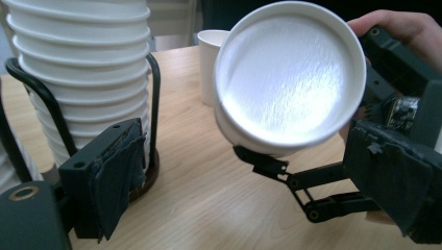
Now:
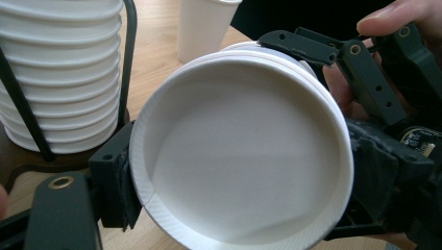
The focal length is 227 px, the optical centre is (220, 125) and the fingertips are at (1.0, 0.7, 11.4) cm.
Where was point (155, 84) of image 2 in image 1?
[182, 126]
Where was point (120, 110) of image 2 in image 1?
[151, 146]
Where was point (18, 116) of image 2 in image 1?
[64, 149]
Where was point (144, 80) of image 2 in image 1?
[172, 124]
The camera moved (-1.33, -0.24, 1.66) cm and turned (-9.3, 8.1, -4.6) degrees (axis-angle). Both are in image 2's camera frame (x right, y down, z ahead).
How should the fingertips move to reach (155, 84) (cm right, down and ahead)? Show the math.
Match in image 1: (182, 126)
Lens distortion: small
With the camera's turn undone = (182, 126) rotated by (9.3, -8.1, 4.6) degrees = (149, 84)
Shift in x = 149 - 155 = -6 px, too small to triangulate
Depth ~ 30.0 cm
Right of the camera = (x - centre x) * depth / focal length = (155 - 220) * 30.0 / 227 = -8.6 cm
Down from the camera = (y - centre y) * depth / focal length = (84 - 125) * 30.0 / 227 = -5.4 cm
From the fingertips = (right, down, depth) - fingertips = (-8.6, -5.4, 30.0) - (1.0, 0.7, 11.4) = (-9.6, -6.1, 18.6) cm
Is that point where the fingertips would close? no
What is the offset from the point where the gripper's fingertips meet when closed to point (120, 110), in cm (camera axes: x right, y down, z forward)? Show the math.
Match in image 1: (151, 146)
Lens distortion: small
With the camera's turn undone = (151, 146) rotated by (9.3, -8.1, 4.6) degrees = (114, 102)
Shift in y = 102 - 110 = -8 px, too small to triangulate
Depth ~ 21.1 cm
Right of the camera = (x - centre x) * depth / focal length = (120 - 220) * 21.1 / 227 = -9.3 cm
Down from the camera = (y - centre y) * depth / focal length = (110 - 125) * 21.1 / 227 = -1.4 cm
From the fingertips = (right, down, depth) - fingertips = (-9.3, -1.4, 21.1) - (1.0, 0.7, 11.4) = (-10.3, -2.1, 9.7) cm
Is that point where the fingertips would close? no
